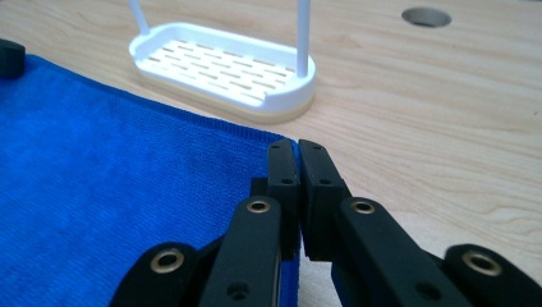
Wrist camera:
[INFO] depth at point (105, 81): 25.3 centimetres
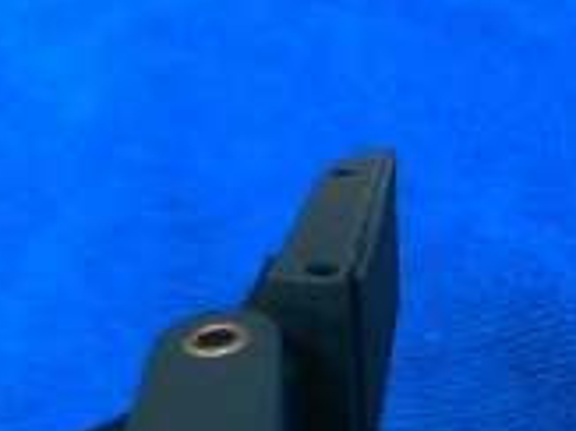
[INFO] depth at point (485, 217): 17.2 centimetres
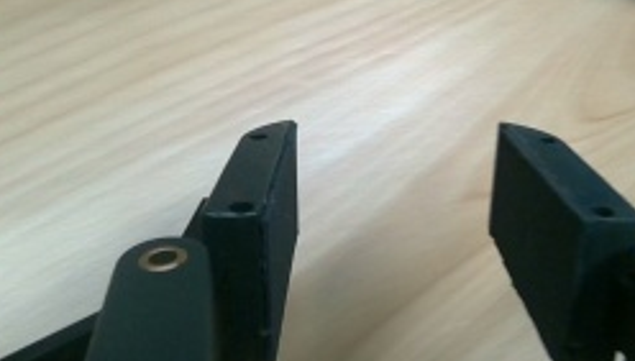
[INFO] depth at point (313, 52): 15.8 centimetres
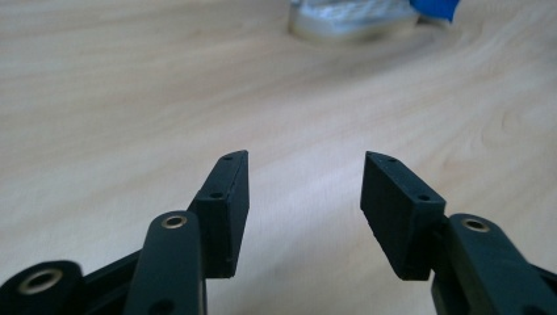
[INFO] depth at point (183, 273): 5.2 centimetres
